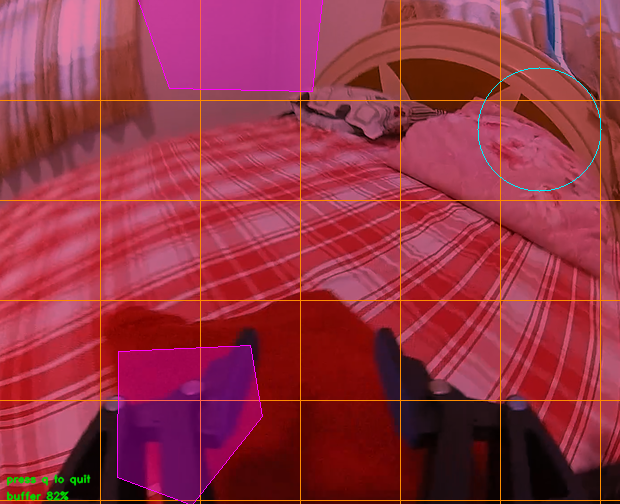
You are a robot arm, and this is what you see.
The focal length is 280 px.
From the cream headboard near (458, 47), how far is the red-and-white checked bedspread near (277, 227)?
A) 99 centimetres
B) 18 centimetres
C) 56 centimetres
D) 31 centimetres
A
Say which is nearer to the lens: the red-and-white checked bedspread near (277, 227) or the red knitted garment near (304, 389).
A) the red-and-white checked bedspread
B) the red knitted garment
B
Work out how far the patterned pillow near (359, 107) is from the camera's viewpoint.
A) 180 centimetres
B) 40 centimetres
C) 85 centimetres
C
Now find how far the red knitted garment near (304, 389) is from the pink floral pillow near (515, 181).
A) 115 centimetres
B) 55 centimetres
B
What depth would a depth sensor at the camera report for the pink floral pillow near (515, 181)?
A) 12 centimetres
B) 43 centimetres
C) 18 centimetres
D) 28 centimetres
B
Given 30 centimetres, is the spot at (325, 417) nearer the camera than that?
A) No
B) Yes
B
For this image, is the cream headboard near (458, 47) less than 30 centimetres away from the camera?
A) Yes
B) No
B
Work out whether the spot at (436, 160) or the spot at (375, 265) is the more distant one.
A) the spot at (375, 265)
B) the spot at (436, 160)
B
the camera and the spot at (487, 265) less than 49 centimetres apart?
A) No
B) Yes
B
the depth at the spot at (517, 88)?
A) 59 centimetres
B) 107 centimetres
A
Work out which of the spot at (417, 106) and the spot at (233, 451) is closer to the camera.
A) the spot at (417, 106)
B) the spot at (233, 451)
B
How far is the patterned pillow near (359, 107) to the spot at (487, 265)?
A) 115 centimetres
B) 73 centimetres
B
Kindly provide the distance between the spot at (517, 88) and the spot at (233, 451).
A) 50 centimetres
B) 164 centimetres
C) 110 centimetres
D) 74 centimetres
C
